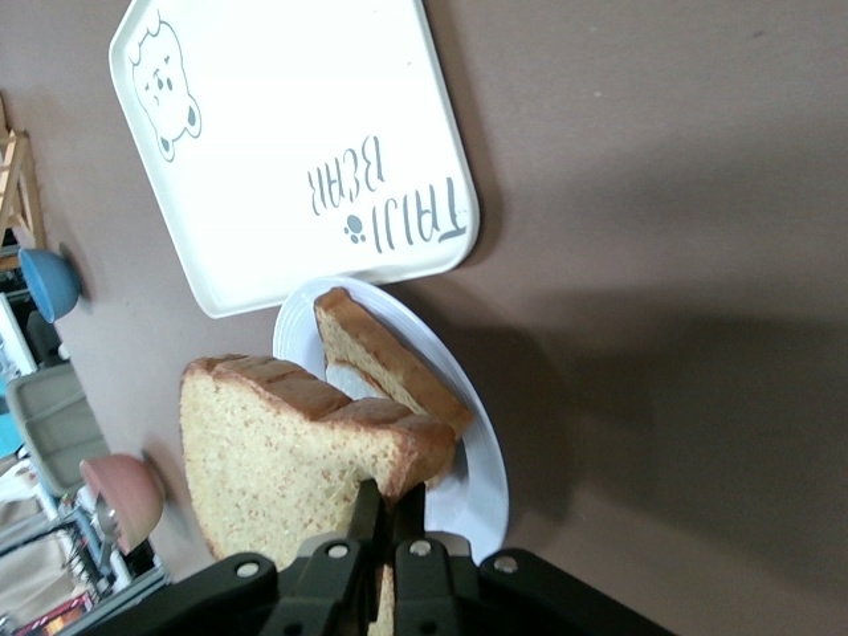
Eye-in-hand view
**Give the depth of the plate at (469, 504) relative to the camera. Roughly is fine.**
Somewhere near 31 cm.

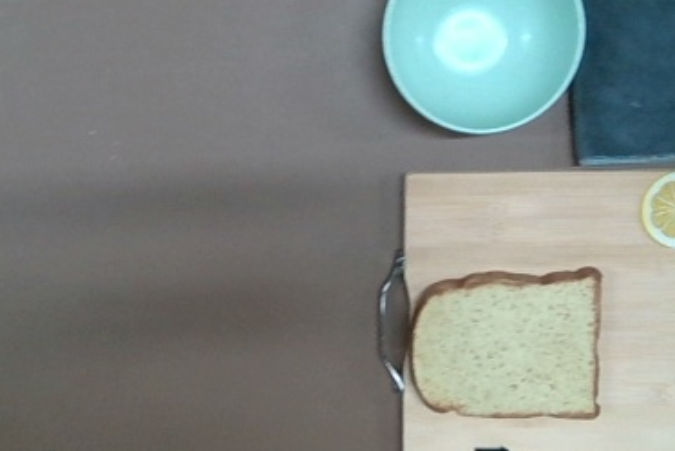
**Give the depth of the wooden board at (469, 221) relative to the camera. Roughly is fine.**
Somewhere near 53 cm.

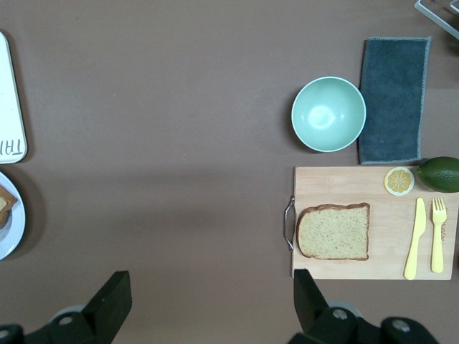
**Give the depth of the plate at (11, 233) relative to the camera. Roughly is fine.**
Somewhere near 56 cm.

